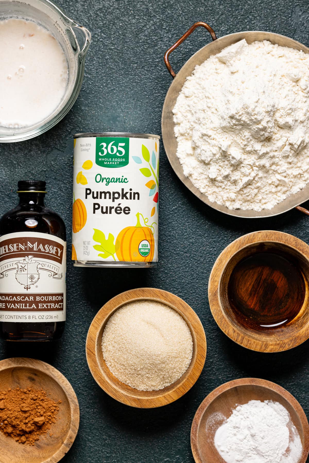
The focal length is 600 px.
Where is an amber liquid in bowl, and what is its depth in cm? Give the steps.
Position in the image: (266, 290)
Opposite edges: (238, 321), (292, 259)
Size in pixels = sqrt((292 - 238)^2 + (321 - 259)^2) = 82 px
Real size ≈ 7.4 cm
Distance from the camera = focal length * real size / size in pixels = 600 * 7.4 / 82 = 54.1 cm
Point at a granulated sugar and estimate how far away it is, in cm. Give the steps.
Position in the image: (147, 345)
Opposite edges: (111, 317), (183, 373)
Size in pixels = sqrt((183 - 111)^2 + (373 - 317)^2) = 91 px
Real size ≈ 7.9 cm
Distance from the camera = focal length * real size / size in pixels = 600 * 7.9 / 91 = 52.1 cm
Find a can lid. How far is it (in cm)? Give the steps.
Position in the image: (116, 134)
Opposite edges: (74, 134), (159, 136)
Size in pixels = sqrt((159 - 74)^2 + (136 - 134)^2) = 85 px
Real size ≈ 7.1 cm
Distance from the camera = focal length * real size / size in pixels = 600 * 7.1 / 85 = 50.1 cm
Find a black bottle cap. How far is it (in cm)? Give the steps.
Position in the image: (31, 186)
Opposite edges: (17, 186), (45, 186)
Size in pixels = 45 - 17 = 28 px
Real size ≈ 2.4 cm
Distance from the camera = focal length * real size / size in pixels = 600 * 2.4 / 28 = 51.4 cm
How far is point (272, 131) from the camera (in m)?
0.521
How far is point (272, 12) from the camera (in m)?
0.560
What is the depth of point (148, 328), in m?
0.519
